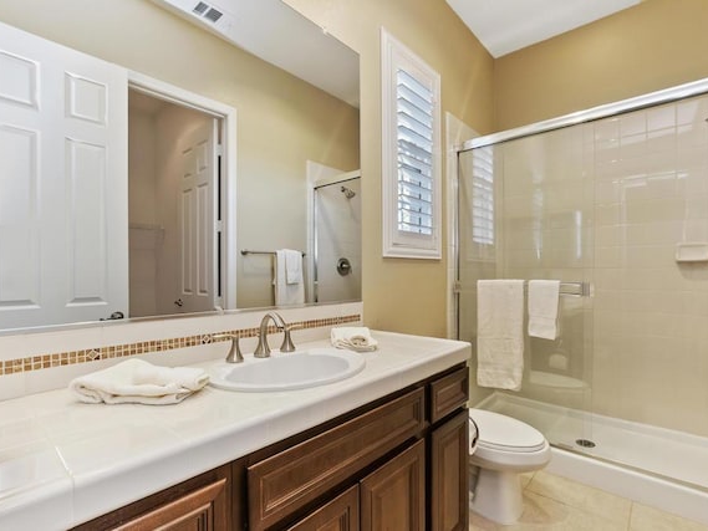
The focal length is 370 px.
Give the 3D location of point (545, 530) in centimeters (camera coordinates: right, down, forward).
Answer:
(82, 113, 155)

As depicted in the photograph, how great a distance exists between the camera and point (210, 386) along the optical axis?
0.89 metres

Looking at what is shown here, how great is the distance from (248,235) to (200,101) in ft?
1.50

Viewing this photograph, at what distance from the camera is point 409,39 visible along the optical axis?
78.0 inches

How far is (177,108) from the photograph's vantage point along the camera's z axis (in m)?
1.14

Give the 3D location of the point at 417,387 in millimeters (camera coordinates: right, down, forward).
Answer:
(193, 368, 1102)

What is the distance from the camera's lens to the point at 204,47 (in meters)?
1.20

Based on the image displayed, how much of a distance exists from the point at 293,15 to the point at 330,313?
1.19 meters

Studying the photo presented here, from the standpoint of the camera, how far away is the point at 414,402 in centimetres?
108

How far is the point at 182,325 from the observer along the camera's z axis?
110 centimetres

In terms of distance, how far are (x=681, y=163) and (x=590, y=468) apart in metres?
1.76

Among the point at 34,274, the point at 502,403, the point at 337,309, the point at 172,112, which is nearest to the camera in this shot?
the point at 34,274

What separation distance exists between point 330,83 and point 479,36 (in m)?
1.68

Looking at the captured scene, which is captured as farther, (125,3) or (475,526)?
(475,526)

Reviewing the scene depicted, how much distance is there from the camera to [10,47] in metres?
0.87

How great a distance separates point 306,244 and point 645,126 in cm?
212

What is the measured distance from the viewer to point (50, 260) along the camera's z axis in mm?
916

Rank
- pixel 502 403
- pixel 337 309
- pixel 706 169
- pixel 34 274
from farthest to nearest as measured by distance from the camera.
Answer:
pixel 502 403 > pixel 706 169 > pixel 337 309 > pixel 34 274

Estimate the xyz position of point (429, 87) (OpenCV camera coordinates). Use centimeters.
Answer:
(44, -102, 210)

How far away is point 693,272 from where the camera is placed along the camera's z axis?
79.7 inches

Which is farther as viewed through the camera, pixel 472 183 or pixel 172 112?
pixel 472 183

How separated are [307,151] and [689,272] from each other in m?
2.22
